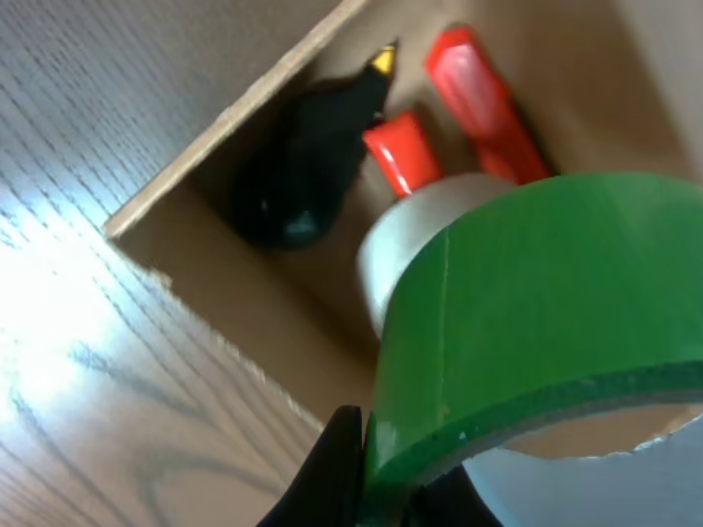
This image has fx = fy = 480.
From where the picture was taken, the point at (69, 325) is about 223 millimetres away.
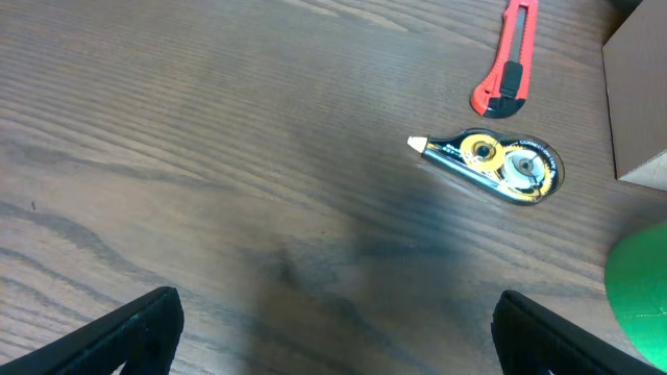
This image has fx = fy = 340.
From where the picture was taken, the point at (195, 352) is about 192 millimetres away.
